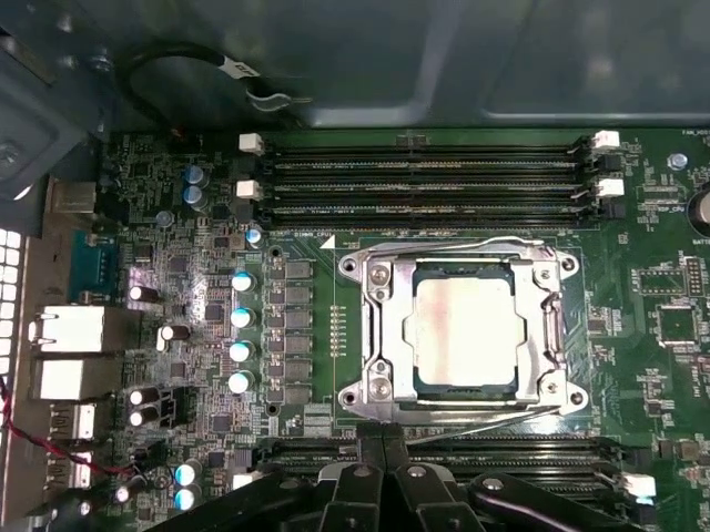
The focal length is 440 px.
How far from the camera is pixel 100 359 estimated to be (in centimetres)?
16.9

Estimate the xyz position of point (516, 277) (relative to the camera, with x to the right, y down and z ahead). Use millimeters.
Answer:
(68, 3, 182)

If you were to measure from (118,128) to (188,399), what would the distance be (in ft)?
0.411

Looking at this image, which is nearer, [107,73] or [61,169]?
[107,73]

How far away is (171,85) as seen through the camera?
165 mm

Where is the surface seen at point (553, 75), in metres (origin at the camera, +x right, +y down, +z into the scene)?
(0.075, -0.073, 0.163)

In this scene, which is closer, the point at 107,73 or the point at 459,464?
the point at 107,73

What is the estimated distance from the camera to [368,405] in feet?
0.592

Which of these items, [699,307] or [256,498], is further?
[699,307]

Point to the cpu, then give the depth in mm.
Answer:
(464, 335), 178 mm

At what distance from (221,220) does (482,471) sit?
15.2cm

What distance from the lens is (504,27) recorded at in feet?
0.449

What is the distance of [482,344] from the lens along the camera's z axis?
177 mm

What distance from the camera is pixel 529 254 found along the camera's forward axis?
0.186m

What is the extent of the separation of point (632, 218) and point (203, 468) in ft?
0.696

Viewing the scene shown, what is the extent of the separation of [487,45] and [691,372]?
0.157 metres

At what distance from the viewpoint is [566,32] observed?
139 millimetres

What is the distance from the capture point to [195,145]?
7.84 inches
